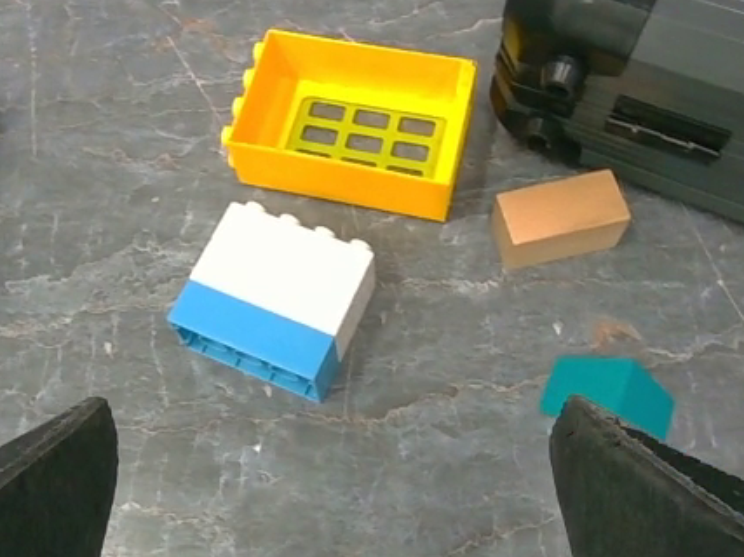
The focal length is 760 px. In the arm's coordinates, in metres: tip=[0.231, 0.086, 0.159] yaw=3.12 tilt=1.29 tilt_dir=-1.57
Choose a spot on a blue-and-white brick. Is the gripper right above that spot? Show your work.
Blue-and-white brick: at (276, 296)
Going straight down, the gripper lands at: (364, 524)
Error right in the image ≈ -0.032 m
Error up in the image ≈ 0.081 m
Image right, in the arm's axes = (cos(yaw), sin(yaw)) = (cos(3.12), sin(3.12)) = (-1.000, 0.022)
Image up, in the arm's axes = (-sin(yaw), cos(yaw)) = (-0.022, -1.000)
Move = error right × image right + error up × image up = -0.032 × (-1.000, 0.022) + 0.081 × (-0.022, -1.000) = (0.030, -0.082) m
Target = tip + move = (0.231, 0.086) + (0.030, -0.082) = (0.261, 0.004) m
Distance to move = √(0.030² + (-0.082)²) = 0.087 m
Lined up (within 0.02 m)? 0.087 ≥ 0.02, so no
